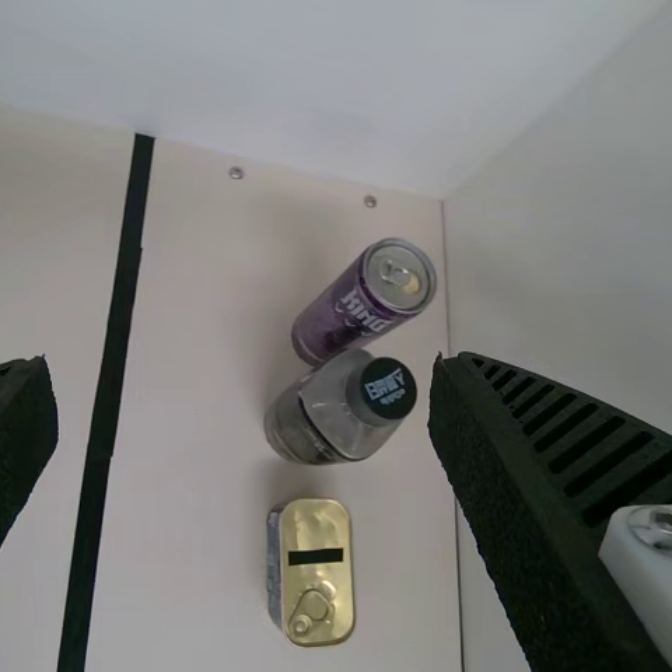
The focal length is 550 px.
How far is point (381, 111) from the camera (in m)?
0.474
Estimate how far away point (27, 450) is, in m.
0.102
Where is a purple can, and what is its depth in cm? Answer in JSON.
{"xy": [388, 286], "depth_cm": 36.1}
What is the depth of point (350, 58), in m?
0.420
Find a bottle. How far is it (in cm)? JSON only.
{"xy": [339, 413], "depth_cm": 34.5}
